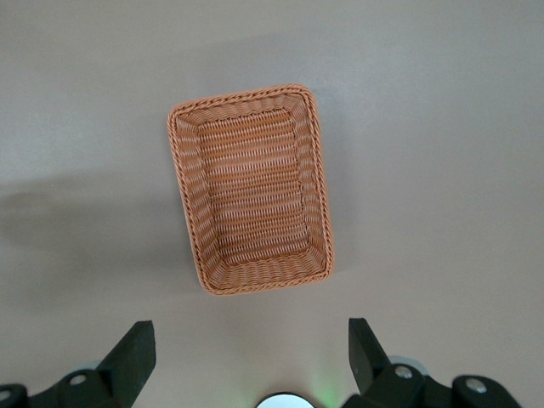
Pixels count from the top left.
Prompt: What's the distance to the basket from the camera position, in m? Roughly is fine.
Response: 0.59 m

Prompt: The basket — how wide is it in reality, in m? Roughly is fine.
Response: 0.24 m

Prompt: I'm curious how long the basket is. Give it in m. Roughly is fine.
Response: 0.34 m

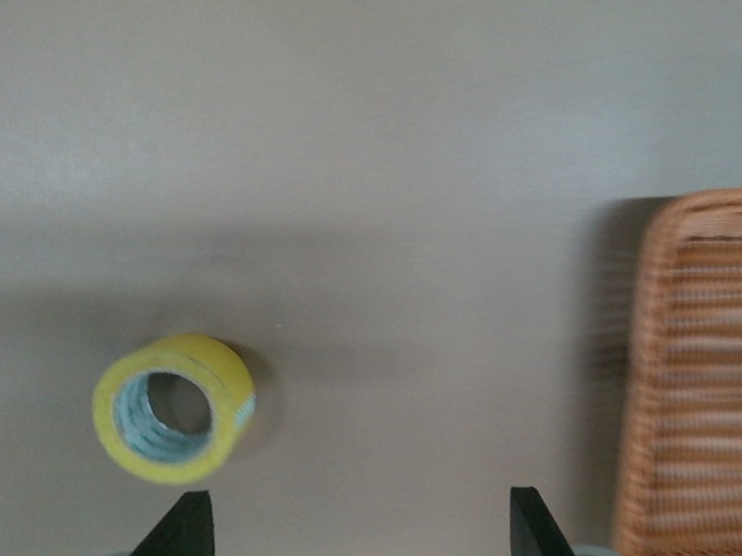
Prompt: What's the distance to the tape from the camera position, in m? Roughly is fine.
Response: 0.40 m

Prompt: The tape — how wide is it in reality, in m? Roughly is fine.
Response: 0.12 m

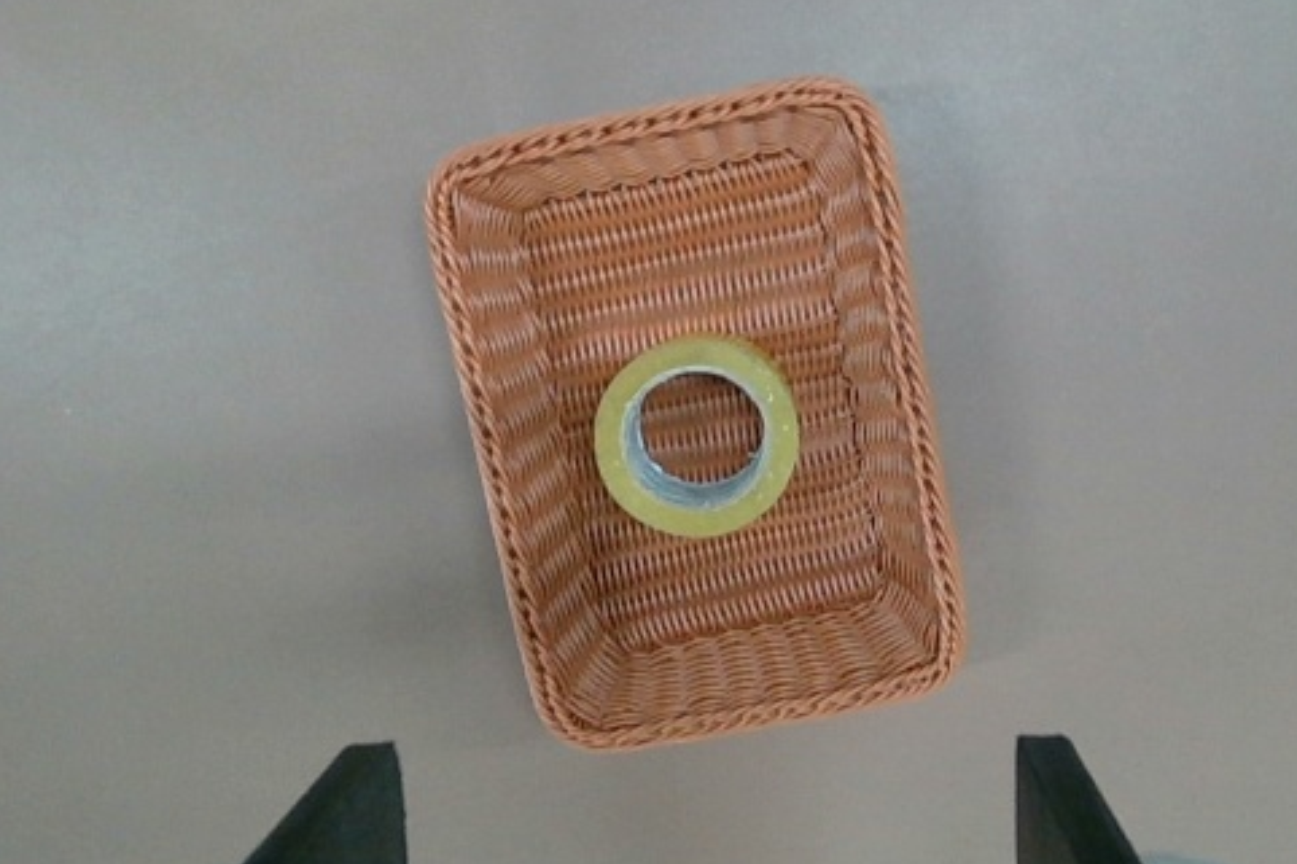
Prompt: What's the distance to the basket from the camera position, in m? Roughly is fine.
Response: 0.59 m

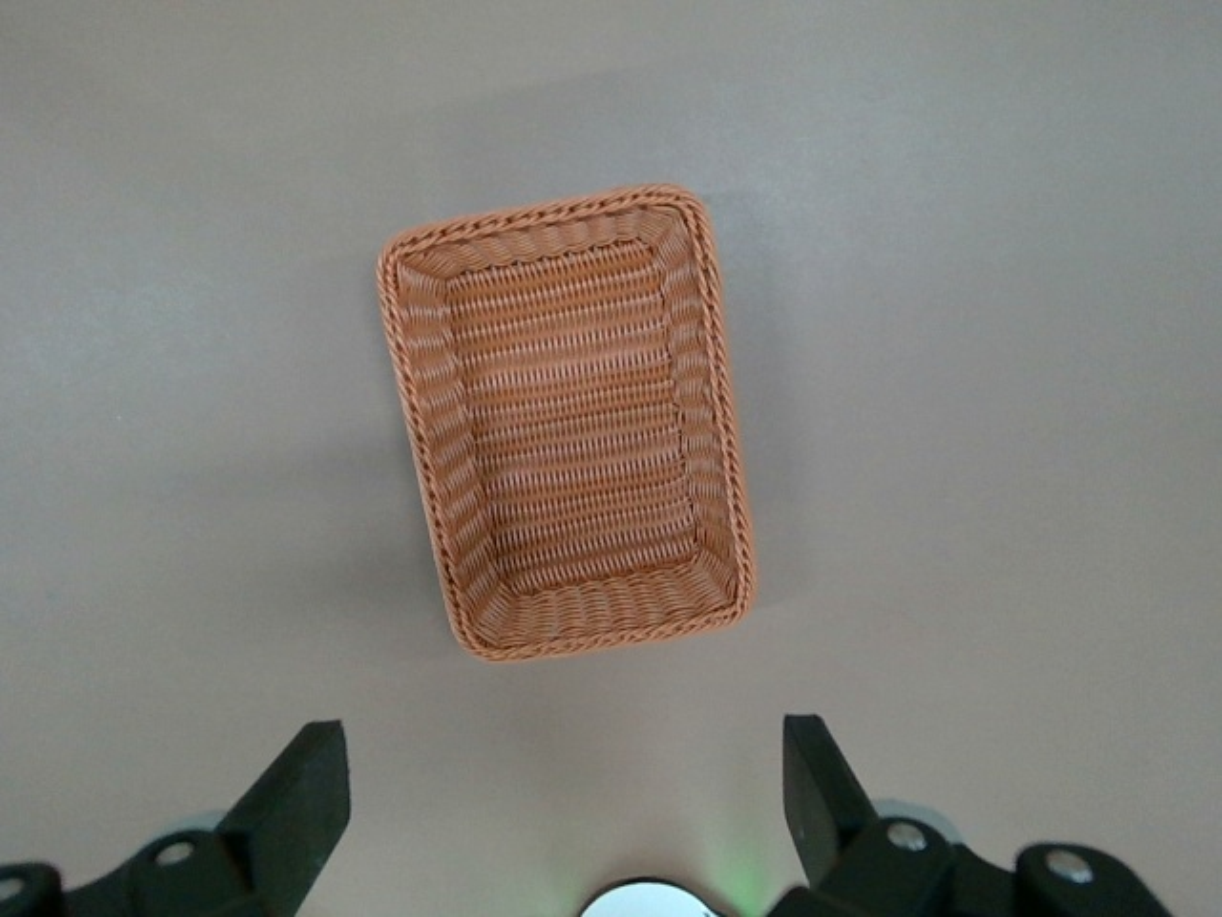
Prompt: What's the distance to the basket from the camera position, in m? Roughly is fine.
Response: 0.59 m

